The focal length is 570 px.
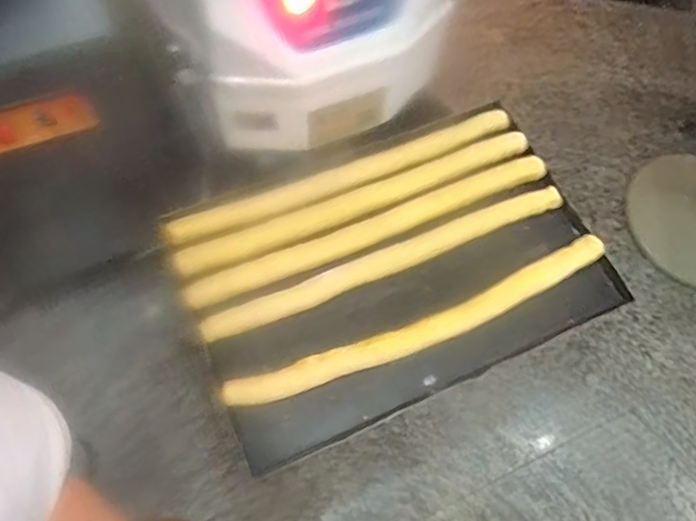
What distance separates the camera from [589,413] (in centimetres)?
130.4

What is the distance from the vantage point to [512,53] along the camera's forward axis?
66.14 inches

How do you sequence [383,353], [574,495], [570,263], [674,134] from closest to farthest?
[383,353]
[570,263]
[574,495]
[674,134]

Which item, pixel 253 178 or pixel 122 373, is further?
pixel 122 373

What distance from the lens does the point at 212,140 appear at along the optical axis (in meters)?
0.79

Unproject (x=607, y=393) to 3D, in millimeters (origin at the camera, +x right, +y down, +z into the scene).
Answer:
(605, 311, 1325)

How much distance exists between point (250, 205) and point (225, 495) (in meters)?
0.70

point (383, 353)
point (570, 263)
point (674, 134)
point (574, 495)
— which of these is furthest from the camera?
point (674, 134)

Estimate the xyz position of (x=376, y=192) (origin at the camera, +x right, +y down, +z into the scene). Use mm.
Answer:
(44, -103, 861)

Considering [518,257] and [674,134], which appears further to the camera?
[674,134]

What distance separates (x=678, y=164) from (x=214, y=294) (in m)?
1.32

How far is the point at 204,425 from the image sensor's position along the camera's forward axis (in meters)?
1.25

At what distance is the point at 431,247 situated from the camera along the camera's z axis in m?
0.84

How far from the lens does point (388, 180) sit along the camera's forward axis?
34.22 inches

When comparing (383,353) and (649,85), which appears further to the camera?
(649,85)

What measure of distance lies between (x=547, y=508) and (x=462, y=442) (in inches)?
8.78

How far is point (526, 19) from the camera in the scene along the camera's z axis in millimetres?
1727

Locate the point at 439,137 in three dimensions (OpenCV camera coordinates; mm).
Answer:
(143, -193, 892)

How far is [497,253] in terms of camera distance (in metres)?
0.86

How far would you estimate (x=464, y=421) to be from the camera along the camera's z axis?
1.28 meters

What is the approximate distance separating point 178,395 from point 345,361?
2.141 feet

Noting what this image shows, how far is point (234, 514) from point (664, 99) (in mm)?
1583

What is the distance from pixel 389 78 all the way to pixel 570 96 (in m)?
1.09
